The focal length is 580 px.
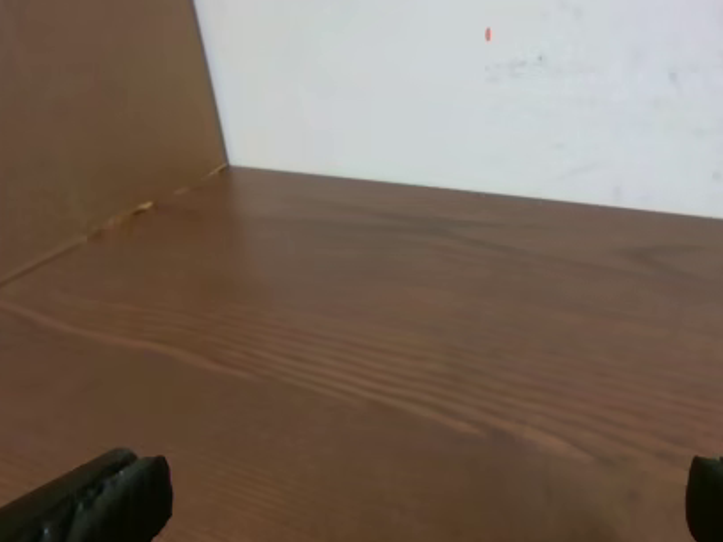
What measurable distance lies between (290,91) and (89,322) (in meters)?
0.357

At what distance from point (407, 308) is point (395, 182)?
0.274 m

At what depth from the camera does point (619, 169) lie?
0.564 metres

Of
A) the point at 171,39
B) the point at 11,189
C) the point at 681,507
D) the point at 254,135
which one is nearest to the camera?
the point at 681,507

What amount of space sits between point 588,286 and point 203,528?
331mm

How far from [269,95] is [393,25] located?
0.188 m

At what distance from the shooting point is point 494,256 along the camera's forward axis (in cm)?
51.5

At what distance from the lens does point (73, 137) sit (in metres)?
0.603

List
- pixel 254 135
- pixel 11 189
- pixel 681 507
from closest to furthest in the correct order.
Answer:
pixel 681 507 < pixel 11 189 < pixel 254 135

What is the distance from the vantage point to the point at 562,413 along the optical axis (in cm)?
34.0

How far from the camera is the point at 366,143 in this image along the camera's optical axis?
68.7 cm

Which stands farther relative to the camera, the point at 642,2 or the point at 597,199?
the point at 597,199

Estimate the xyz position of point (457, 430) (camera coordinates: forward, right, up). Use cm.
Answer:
(33.8, 5.7, -9.5)

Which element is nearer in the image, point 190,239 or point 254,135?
point 190,239

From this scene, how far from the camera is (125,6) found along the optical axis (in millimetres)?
627

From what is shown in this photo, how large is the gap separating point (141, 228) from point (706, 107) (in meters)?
0.577

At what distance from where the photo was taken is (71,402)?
1.318 ft

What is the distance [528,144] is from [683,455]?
38.0 cm

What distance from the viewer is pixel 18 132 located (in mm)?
557

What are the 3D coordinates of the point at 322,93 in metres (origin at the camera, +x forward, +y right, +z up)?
(0.682, -0.043, 0.206)

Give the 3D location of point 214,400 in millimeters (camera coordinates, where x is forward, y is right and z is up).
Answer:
(386, -94, -84)

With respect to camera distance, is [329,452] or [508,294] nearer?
[329,452]

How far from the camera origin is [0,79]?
0.537m
